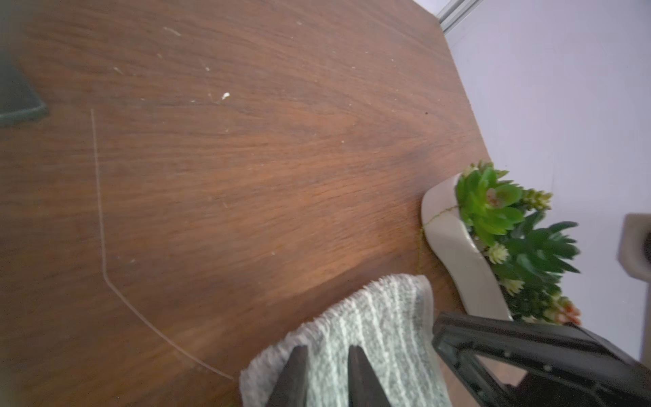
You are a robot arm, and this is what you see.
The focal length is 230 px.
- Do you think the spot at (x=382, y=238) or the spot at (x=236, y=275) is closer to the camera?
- The spot at (x=236, y=275) is the nearer one.
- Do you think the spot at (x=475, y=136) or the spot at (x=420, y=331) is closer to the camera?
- The spot at (x=420, y=331) is the nearer one.
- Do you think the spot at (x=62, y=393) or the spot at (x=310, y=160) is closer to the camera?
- The spot at (x=62, y=393) is the nearer one.
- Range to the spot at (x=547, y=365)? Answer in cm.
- The camera is 11.3 centimetres from the spot at (x=547, y=365).
